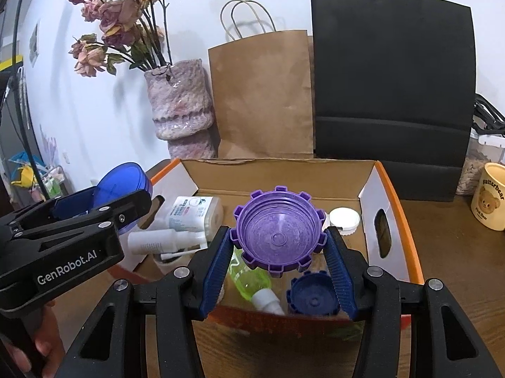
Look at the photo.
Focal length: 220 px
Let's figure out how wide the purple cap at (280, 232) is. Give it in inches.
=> It measures about 2.0 in.
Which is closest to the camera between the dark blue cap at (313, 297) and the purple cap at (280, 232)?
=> The purple cap is the nearer one.
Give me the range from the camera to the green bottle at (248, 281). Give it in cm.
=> Close to 18.0 cm.
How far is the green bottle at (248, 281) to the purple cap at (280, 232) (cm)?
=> Around 9.3 cm, point to point.
